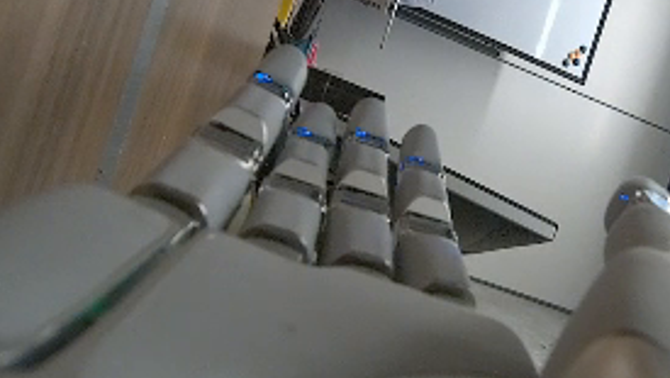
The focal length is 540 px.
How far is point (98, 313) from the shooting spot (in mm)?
70

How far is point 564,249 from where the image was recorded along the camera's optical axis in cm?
233.4

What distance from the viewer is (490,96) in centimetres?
223.2

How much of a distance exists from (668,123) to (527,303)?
1.015 metres

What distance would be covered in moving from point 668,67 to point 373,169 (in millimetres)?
2559

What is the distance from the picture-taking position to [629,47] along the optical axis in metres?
2.152

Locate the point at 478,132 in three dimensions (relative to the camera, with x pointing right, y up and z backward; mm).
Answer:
(630, 225, -2266)

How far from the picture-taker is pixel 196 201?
102 millimetres

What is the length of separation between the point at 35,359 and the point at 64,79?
201mm

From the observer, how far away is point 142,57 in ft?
0.989

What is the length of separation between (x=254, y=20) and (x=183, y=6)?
0.157m

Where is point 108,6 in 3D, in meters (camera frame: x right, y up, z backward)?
(-0.090, 0.072, -0.252)

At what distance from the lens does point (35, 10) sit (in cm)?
21.1

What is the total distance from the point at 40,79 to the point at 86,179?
0.244ft

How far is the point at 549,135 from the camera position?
7.358ft

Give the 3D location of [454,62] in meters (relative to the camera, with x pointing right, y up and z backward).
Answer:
(0.512, 0.499, -2.216)

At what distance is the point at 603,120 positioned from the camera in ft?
7.270
